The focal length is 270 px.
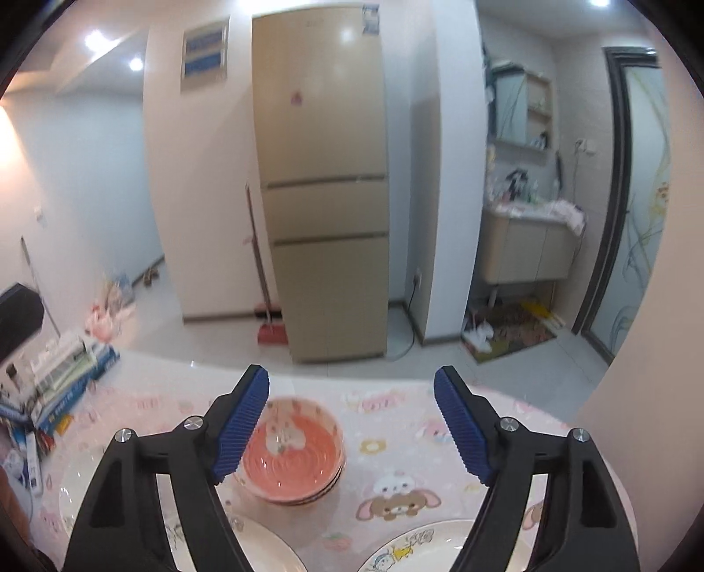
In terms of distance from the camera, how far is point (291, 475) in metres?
0.251

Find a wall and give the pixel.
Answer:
(651, 396)

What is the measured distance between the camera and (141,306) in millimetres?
2064

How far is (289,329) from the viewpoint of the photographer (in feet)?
4.378

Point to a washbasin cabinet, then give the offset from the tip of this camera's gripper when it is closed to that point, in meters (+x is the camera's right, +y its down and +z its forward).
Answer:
(528, 255), offset (1.015, -0.271, 1.171)

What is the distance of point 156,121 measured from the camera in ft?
3.593

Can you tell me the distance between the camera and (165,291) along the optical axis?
2.293 metres

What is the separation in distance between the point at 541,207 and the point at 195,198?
7.377 ft

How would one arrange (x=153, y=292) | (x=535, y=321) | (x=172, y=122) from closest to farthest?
(x=172, y=122) → (x=535, y=321) → (x=153, y=292)

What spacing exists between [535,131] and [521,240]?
3.057 ft

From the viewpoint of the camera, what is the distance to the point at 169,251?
1543 mm

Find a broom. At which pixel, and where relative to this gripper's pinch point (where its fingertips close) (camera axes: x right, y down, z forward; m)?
[260,273], offset (-0.497, -0.163, 1.282)

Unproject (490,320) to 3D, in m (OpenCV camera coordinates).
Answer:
(0.986, 0.169, 1.739)

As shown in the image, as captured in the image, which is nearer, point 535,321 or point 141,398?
point 141,398

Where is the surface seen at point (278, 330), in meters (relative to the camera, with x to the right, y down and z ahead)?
(-0.447, 0.205, 1.606)

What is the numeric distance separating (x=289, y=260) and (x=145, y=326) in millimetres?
1631

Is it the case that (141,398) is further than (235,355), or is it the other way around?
(235,355)

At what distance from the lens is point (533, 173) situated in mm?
1450

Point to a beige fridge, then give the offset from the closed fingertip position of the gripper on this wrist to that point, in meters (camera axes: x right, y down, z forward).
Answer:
(326, 198), offset (-0.102, -0.427, 0.899)

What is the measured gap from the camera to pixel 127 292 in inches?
82.12

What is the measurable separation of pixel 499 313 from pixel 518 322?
0.559ft
